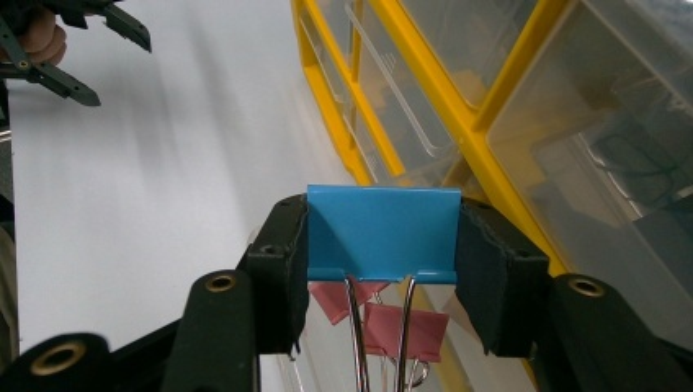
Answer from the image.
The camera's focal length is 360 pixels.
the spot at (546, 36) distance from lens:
97 mm
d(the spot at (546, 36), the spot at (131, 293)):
362 mm
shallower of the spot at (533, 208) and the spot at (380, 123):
The spot at (533, 208)
